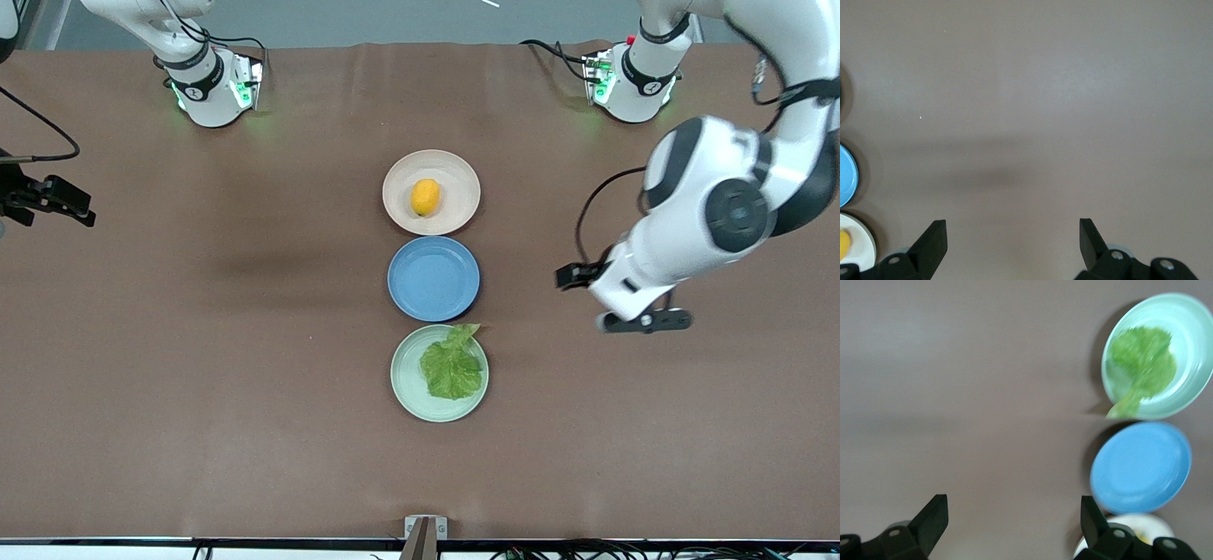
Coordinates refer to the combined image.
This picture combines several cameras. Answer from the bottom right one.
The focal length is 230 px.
Gripper-view vertical move to the mint plate at (1192, 320) ... up
the lettuce at (1143, 362) lateral displacement (cm) ... right 20.5
required lateral move for the mint plate at (1192, 320) ... right
fingertip plane to the lettuce at (1143, 362) (cm) ... 22.8
